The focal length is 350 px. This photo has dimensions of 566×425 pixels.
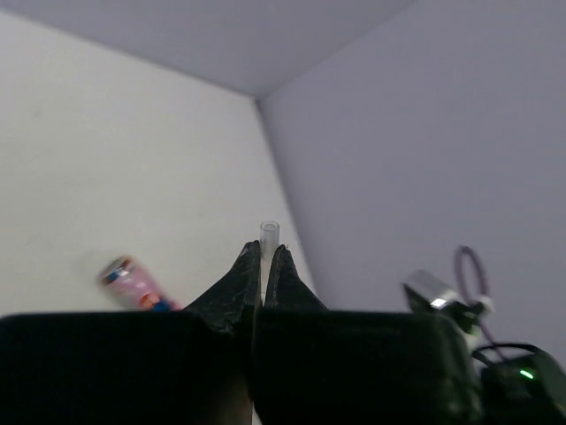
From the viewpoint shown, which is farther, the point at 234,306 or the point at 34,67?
the point at 34,67

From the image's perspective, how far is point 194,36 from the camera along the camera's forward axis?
61.2cm

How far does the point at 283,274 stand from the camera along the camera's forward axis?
10.7cm

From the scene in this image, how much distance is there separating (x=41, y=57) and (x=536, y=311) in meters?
0.915

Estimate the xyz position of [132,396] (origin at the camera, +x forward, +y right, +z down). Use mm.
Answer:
(30, -13, 16)

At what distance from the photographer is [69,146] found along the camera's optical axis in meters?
0.457

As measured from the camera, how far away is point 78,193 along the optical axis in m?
0.446

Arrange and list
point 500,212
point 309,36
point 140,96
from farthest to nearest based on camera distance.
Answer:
point 309,36 → point 500,212 → point 140,96

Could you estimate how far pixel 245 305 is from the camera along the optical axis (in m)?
0.084

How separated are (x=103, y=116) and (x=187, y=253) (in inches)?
9.59

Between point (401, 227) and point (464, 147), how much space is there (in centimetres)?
20.4

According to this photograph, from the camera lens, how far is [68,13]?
484 mm

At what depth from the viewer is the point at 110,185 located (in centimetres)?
48.8

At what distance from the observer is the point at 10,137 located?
1.319 ft

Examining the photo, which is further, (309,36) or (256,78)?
(256,78)

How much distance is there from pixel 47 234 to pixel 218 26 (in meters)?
0.442

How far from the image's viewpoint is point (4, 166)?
38.8cm

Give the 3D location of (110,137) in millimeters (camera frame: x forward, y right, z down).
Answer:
(513, -257, -116)

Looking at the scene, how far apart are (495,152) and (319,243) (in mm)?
423

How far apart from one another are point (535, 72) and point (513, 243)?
1.032 feet

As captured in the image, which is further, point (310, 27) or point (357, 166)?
point (357, 166)

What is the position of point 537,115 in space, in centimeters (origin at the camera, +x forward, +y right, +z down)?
(62.1, 46.0, -18.1)

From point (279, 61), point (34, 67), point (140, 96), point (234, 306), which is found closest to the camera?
point (234, 306)
